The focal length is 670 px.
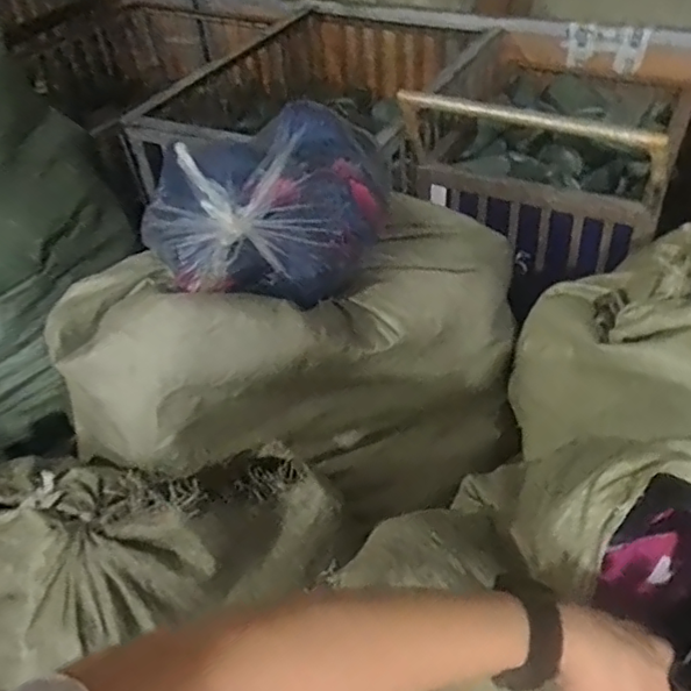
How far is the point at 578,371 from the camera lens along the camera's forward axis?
99.2 cm

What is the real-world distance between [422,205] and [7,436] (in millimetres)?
940

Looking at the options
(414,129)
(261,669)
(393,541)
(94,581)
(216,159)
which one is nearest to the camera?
(261,669)

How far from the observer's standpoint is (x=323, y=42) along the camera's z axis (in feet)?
6.468

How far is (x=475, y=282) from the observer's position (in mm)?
1117

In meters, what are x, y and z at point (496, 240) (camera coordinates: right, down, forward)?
(0.311, -0.217, 1.360)

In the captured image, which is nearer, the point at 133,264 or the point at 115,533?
the point at 115,533

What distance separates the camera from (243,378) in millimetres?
972

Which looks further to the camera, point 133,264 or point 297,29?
point 297,29

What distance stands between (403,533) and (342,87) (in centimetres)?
174.2

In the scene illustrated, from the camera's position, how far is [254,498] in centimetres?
83.8

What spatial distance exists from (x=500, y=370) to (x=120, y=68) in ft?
6.479

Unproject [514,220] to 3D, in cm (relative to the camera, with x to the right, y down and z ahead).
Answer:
(35.5, -26.2, 137.7)

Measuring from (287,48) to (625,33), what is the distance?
924 millimetres

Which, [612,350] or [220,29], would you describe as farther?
[220,29]

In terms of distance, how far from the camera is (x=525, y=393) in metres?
1.122

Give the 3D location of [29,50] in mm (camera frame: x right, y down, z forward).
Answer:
(-1008, -950, 2241)

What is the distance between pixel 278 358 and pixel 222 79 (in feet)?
3.742

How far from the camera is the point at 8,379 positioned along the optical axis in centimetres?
135.6

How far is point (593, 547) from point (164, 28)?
2504 millimetres

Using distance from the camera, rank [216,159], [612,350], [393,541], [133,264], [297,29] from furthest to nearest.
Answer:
1. [297,29]
2. [133,264]
3. [216,159]
4. [612,350]
5. [393,541]

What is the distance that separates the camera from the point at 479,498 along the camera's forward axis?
0.755m

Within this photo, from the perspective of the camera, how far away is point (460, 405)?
1.161 m
